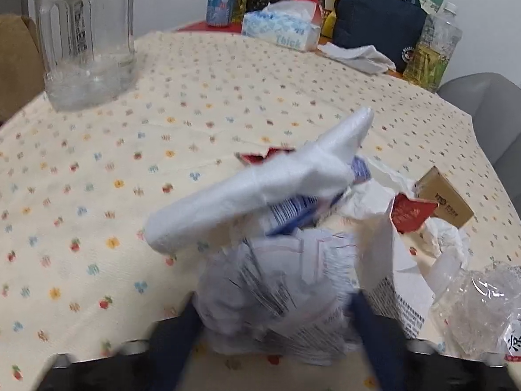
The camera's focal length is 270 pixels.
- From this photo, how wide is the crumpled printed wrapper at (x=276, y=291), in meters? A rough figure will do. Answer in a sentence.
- The crumpled printed wrapper at (x=276, y=291) is approximately 0.06 meters in width.
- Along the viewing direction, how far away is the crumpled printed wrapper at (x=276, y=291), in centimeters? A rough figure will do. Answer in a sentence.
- The crumpled printed wrapper at (x=276, y=291) lies at roughly 10 centimeters from the camera.
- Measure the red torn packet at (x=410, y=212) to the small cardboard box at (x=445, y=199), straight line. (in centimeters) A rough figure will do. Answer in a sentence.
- Measured point to point, the red torn packet at (x=410, y=212) and the small cardboard box at (x=445, y=199) are 6 centimeters apart.
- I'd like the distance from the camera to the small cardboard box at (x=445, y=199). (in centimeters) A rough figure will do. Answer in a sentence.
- In this image, the depth of the small cardboard box at (x=445, y=199) is roughly 18 centimeters.
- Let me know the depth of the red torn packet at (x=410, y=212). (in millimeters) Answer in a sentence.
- The estimated depth of the red torn packet at (x=410, y=212) from the camera is 150 millimeters.
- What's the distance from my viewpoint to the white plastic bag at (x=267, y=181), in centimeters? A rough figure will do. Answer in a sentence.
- The white plastic bag at (x=267, y=181) sits 9 centimeters from the camera.
